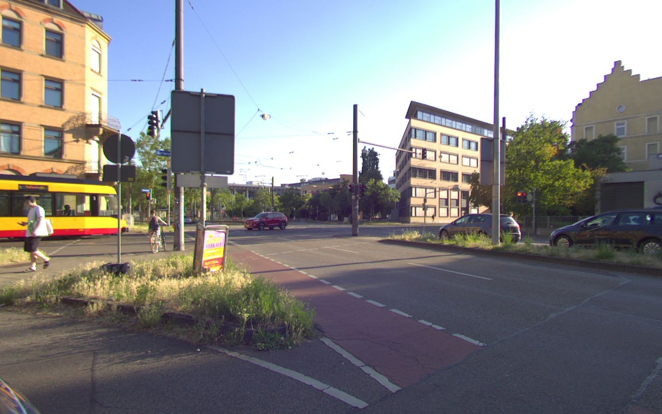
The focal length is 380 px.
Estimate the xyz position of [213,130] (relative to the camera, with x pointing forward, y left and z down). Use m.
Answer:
(7.93, 2.42, -1.53)

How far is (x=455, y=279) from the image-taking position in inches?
321

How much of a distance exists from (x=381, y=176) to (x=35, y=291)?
62.9 meters

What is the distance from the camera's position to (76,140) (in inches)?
1074

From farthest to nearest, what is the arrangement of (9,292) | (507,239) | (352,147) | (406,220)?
(406,220)
(352,147)
(507,239)
(9,292)

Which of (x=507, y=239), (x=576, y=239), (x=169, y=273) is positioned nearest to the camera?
(x=169, y=273)

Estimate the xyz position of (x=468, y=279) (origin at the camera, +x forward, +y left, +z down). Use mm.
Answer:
(7992, -2846, 1470)

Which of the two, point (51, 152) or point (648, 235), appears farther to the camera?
point (51, 152)

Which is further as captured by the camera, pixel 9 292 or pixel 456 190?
pixel 456 190

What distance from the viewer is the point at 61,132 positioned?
88.9 feet

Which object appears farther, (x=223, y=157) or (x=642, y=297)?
(x=223, y=157)

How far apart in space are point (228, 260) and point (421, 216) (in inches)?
2628

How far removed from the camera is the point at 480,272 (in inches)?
350

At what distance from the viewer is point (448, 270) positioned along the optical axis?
30.3ft

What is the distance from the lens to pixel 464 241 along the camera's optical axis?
14.2 m

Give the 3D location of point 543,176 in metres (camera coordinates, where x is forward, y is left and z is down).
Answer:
(31.59, -17.27, -2.36)

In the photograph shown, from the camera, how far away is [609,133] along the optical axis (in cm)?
5672

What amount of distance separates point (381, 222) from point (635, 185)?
1805 inches

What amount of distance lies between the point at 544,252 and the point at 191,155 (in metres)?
9.63

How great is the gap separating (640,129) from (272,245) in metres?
59.5

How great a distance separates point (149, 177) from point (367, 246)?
3487cm

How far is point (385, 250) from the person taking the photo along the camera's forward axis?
46.3 feet

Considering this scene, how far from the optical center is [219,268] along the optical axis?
7.88 metres
